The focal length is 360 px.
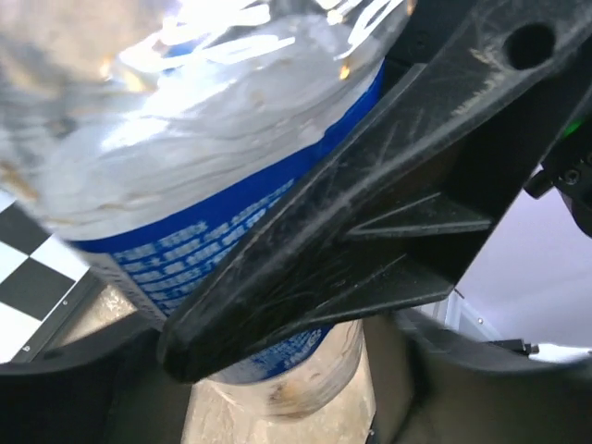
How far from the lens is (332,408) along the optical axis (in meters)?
0.346

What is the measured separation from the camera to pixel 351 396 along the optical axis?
0.368 metres

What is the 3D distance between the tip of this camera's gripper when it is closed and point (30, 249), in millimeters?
216

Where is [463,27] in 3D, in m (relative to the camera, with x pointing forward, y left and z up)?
(0.062, -0.028, 0.034)

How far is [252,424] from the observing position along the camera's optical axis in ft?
0.966

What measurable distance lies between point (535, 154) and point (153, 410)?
0.111 m

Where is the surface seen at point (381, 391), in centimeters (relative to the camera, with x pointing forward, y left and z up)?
(10.9, -2.4, -5.1)

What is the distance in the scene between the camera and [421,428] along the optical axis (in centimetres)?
7.4

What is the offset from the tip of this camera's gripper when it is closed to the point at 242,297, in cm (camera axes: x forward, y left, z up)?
(-9.1, 0.1, 1.3)

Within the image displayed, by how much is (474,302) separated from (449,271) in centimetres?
59.0

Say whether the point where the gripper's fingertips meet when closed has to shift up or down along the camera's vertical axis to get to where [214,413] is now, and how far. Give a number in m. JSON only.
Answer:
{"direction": "down", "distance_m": 0.125}

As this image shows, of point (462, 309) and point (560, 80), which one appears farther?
point (462, 309)

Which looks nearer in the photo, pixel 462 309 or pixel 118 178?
pixel 118 178

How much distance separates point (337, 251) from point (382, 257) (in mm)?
24

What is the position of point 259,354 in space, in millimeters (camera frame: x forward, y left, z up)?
(89, 10, -32)

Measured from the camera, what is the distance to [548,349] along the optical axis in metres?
0.289

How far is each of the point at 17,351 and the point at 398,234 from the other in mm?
254

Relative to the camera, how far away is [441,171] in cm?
8.5

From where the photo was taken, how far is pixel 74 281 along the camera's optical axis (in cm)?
26.1

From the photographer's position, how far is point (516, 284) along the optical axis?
22.23 inches

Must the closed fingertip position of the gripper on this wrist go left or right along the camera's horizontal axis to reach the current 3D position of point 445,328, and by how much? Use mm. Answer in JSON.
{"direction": "right", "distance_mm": 45}

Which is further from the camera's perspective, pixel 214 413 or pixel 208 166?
pixel 214 413

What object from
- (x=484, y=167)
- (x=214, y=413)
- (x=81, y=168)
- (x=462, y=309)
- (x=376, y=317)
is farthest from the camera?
(x=462, y=309)

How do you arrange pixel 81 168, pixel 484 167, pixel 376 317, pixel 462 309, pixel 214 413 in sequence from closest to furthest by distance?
pixel 81 168 < pixel 484 167 < pixel 376 317 < pixel 214 413 < pixel 462 309

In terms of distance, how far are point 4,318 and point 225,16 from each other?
0.263m

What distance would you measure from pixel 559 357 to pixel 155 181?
339mm

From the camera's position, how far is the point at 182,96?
51mm
